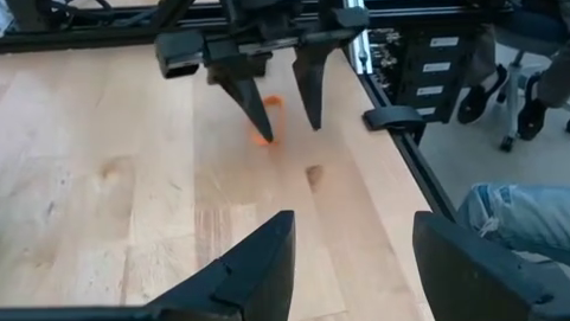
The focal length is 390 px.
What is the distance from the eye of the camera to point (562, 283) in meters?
0.06

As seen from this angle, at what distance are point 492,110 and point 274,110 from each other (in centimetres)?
164.7

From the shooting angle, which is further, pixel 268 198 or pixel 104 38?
pixel 104 38

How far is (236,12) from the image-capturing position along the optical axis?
0.30 meters

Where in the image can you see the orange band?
[274,100]

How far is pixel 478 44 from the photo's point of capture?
0.57 meters

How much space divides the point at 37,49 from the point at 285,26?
1.110 feet

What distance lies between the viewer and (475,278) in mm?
70

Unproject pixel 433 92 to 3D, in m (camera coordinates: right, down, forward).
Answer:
(0.247, -0.113, 0.617)

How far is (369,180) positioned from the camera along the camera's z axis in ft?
1.07

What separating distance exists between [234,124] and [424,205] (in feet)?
0.64

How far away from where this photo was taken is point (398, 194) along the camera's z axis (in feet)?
1.03

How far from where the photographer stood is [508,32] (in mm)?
1349

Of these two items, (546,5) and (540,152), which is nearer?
(546,5)

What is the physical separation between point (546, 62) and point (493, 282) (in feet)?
6.25

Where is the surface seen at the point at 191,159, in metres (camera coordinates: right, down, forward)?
(-0.081, -0.001, 0.347)

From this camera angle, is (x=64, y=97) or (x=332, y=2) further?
(x=332, y=2)

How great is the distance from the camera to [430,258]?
9.1cm
